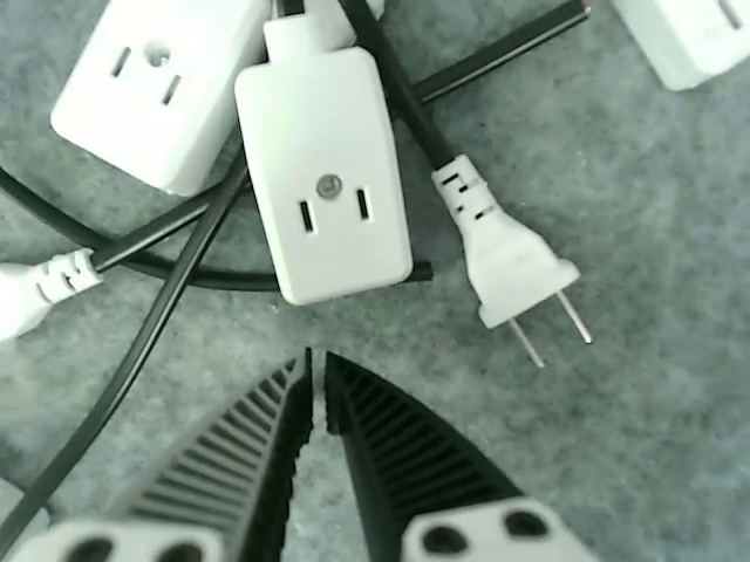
Does the white boxy outlet socket seen at 313,111 have a width larger than 0.07 metres? True or false? Answer: False
Before I go further, how long is the white boxy outlet socket seen at 313,111 (m)? Answer: My estimate is 0.048 metres.
Let me check the distance from the white outlet block seen at 147,98 to the plug seen at 513,268. Give it in m. Answer: About 0.087 metres, straight-line.
